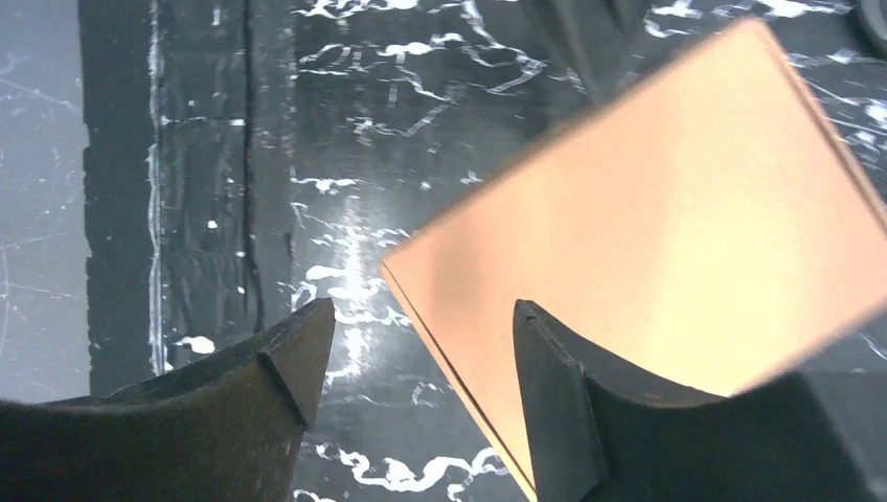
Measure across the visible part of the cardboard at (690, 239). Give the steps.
Real span ≈ 26.3 cm
Edge pixels: (454, 386), (843, 144)
Span in the image = √((843 - 454)² + (386 - 144)²) = 458 px
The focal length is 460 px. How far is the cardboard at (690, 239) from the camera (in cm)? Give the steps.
Depth = focal length × real span / span in the image = 460 × 26.3 / 458 = 26.4 cm
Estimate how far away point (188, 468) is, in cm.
6.4
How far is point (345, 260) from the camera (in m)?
0.331
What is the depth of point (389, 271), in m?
0.269
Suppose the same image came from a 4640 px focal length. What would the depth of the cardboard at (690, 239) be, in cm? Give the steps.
Depth = focal length × real span / span in the image = 4640 × 26.3 / 458 = 266.4 cm
